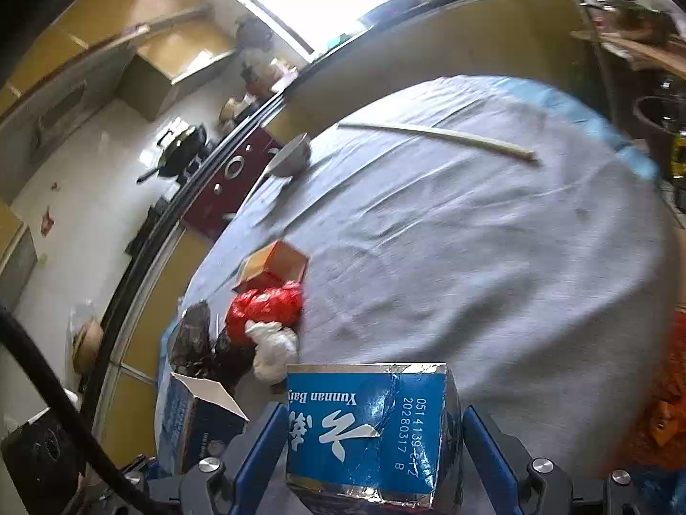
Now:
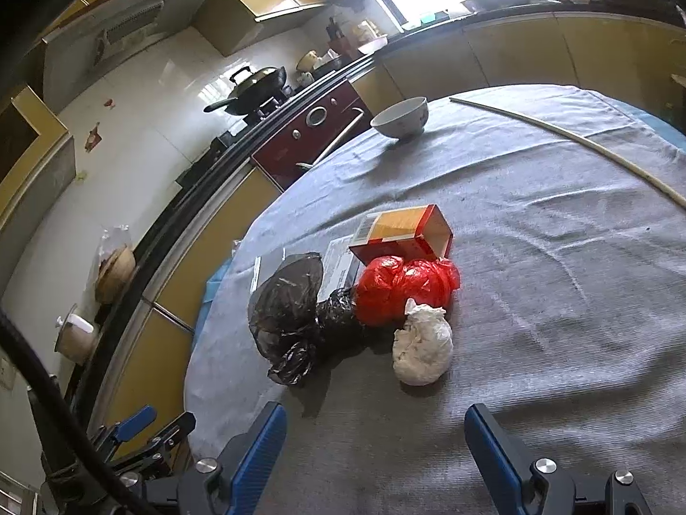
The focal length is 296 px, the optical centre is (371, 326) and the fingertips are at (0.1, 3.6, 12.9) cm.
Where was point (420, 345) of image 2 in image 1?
[261, 353]
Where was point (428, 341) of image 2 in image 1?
[263, 349]
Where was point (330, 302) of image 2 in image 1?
[221, 335]
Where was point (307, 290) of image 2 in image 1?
[202, 330]
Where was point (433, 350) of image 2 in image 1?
[268, 355]
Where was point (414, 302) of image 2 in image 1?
[253, 322]
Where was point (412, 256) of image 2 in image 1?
[265, 286]
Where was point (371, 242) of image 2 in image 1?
[242, 282]
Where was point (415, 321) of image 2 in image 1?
[253, 336]
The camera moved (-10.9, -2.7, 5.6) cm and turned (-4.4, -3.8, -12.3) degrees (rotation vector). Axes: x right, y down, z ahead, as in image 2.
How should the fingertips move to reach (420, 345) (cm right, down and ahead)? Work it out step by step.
Match in image 1: (261, 353)
Lens distortion: small
Corrected for the turn = (261, 353) rotated by (4.4, 3.8, 12.3) degrees = (282, 309)
Disparity in x = 282 - 420 = -138 px
Pixels from centre = 282 - 371 = -89 px
Depth = (focal length * move right - pixels from centre * move ahead) / disparity = (296 * (-10.9) - (-89) * 5.6) / (-138) = (-3226.4 - (-498.4)) / (-138) = -2728 / (-138) = 19.8 cm
Right of the camera = (x - centre x) * depth / focal length = (420 - 371) * 19.8 / 296 = 3.3 cm
Down from the camera = (y - centre y) * depth / focal length = (345 - 326) * 19.8 / 296 = 1.3 cm
From the fingertips = (right, down, depth) - fingertips = (3.3, 1.3, 19.8) - (0.1, 3.6, 12.9) = (3.2, -2.3, 6.9) cm
If I closed now, would that point be between the fingertips? no
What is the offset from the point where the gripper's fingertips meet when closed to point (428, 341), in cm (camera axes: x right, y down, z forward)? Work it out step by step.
Match in image 1: (263, 349)
Lens distortion: small
Corrected for the turn = (263, 349) rotated by (4.4, 3.8, 12.3) degrees = (285, 305)
Disparity in x = 285 - 428 = -143 px
Pixels from centre = 285 - 371 = -86 px
Depth = (focal length * move right - pixels from centre * move ahead) / disparity = (296 * (-10.9) - (-86) * 5.6) / (-143) = (-3226.4 - (-481.6)) / (-143) = -2744.8 / (-143) = 19.2 cm
Right of the camera = (x - centre x) * depth / focal length = (428 - 371) * 19.2 / 296 = 3.7 cm
Down from the camera = (y - centre y) * depth / focal length = (341 - 326) * 19.2 / 296 = 1.0 cm
From the fingertips = (right, down, depth) - fingertips = (3.7, 1.0, 19.2) - (0.1, 3.6, 12.9) = (3.6, -2.6, 6.3) cm
If I closed now, would that point be between the fingertips? no
